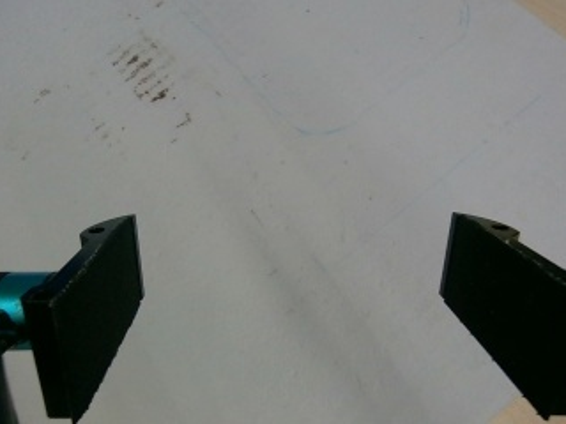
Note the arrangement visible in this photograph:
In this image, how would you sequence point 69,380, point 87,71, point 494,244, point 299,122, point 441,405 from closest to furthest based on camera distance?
point 69,380
point 494,244
point 441,405
point 299,122
point 87,71

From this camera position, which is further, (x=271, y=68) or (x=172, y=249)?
(x=271, y=68)

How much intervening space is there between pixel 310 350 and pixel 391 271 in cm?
7.4

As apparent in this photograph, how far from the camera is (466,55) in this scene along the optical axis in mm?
303

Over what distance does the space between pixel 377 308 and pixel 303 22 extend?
0.765 ft

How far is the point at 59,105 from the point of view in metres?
0.304

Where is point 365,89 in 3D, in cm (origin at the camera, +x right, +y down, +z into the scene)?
(6.2, -9.4, 29.8)

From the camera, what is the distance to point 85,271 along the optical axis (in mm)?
70

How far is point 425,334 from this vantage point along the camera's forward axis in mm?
245

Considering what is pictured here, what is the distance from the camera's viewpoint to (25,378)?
0.241m

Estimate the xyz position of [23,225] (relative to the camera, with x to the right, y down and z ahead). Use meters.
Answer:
(-0.196, 0.010, 0.274)

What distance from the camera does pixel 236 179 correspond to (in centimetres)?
27.9

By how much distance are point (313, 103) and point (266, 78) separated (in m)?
0.044

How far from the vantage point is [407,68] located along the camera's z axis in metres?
0.302

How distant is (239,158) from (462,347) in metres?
0.191

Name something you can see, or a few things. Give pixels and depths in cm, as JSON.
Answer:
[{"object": "stained white mat", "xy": [246, 133], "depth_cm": 29.0}]

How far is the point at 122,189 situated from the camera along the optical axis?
0.918 ft

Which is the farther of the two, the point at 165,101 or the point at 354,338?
the point at 165,101
